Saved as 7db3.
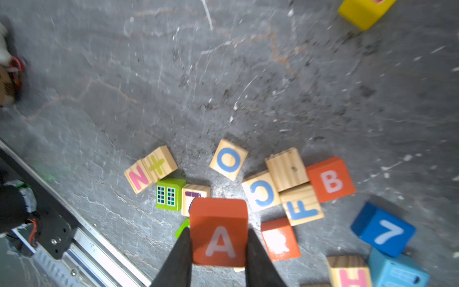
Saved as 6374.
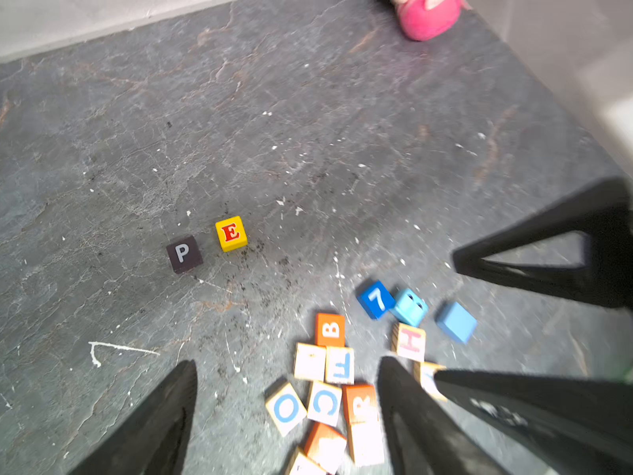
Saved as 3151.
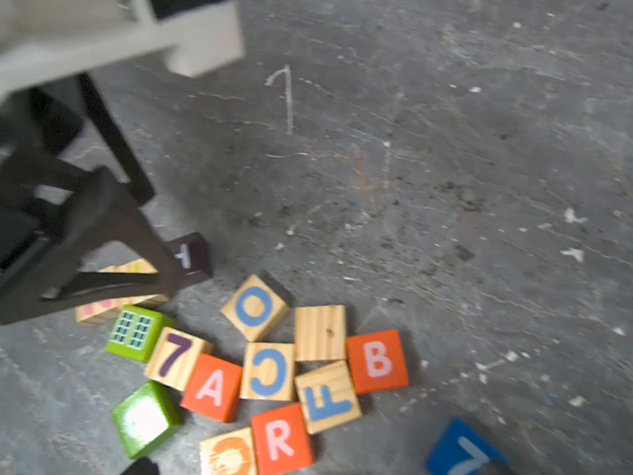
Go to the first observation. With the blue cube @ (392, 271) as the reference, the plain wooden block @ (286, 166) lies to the left in the picture.
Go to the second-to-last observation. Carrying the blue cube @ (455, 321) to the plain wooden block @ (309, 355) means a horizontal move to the left in the frame.
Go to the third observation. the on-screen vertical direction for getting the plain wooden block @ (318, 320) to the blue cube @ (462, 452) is down
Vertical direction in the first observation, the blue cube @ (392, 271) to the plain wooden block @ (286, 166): up.
